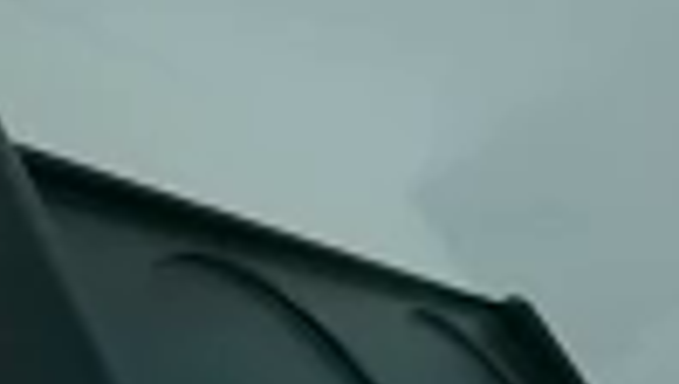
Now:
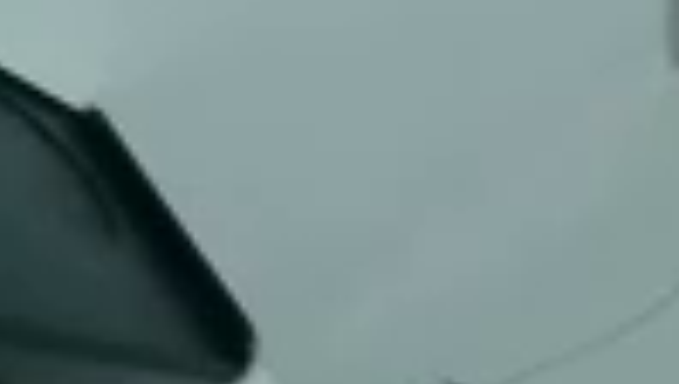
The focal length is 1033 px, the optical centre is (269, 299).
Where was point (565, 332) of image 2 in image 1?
out of view
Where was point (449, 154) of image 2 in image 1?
out of view
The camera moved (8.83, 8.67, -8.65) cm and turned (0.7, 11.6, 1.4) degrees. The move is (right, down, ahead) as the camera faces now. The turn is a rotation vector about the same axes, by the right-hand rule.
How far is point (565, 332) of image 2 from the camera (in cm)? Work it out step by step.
In image 1: out of view, so can't triangulate
Estimated depth ≈ 213.0 cm
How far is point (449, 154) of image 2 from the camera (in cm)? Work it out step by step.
In image 1: out of view, so can't triangulate
Estimated depth ≈ 132.5 cm
